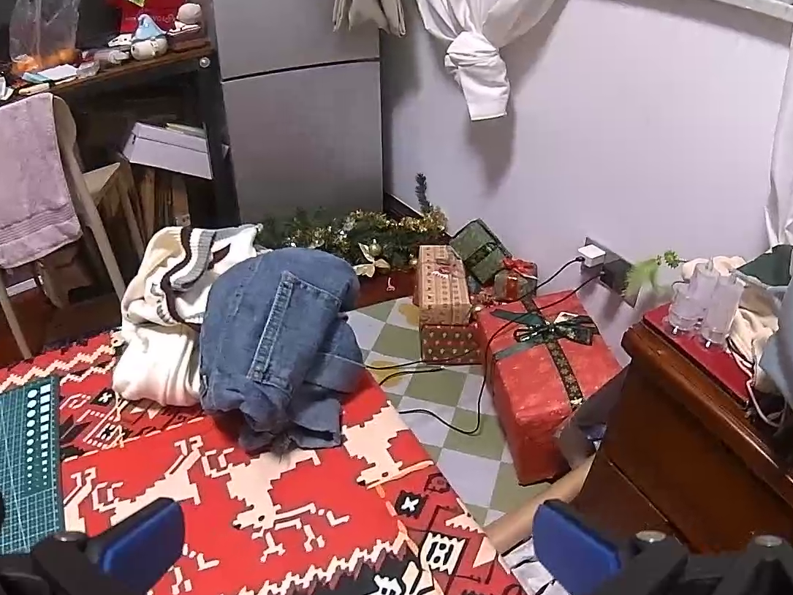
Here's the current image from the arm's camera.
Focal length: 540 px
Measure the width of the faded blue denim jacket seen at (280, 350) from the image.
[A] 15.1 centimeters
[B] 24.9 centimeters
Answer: A
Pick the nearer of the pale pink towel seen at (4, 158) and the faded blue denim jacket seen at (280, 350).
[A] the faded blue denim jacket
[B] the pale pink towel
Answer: A
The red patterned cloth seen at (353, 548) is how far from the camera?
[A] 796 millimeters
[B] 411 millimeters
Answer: B
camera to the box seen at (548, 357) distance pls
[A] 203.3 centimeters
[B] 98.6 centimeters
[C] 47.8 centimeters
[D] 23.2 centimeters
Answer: B
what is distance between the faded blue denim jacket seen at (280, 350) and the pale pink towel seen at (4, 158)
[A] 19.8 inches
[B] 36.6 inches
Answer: B
